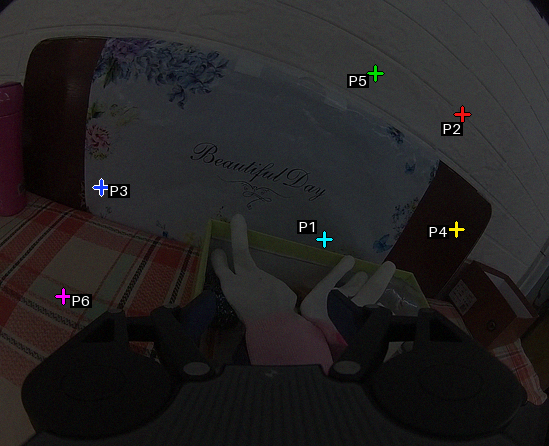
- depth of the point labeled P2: 28 cm
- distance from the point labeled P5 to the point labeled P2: 17 cm
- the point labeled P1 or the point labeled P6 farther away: the point labeled P1
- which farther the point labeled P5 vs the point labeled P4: the point labeled P4
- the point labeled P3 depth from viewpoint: 29 cm
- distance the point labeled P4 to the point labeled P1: 26 cm
